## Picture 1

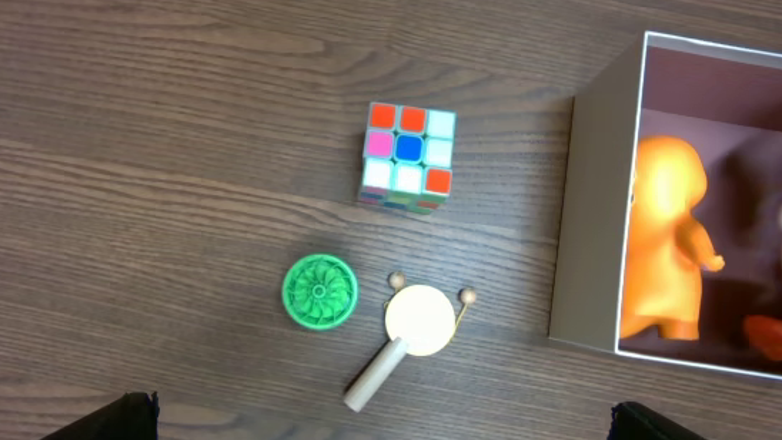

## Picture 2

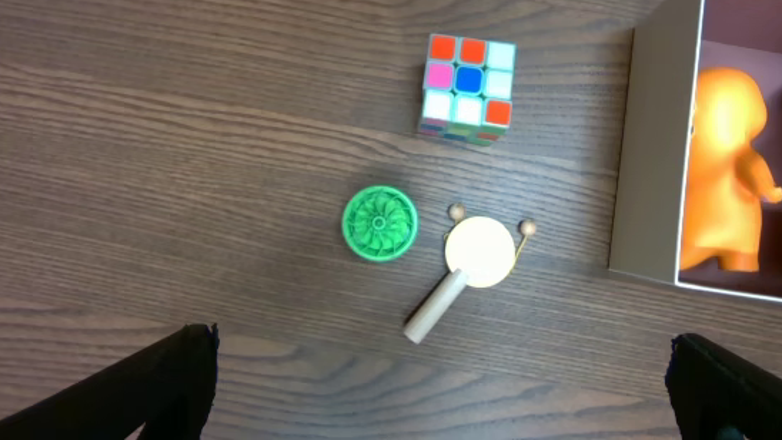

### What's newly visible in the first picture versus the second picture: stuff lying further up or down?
up

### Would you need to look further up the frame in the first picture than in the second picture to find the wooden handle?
no

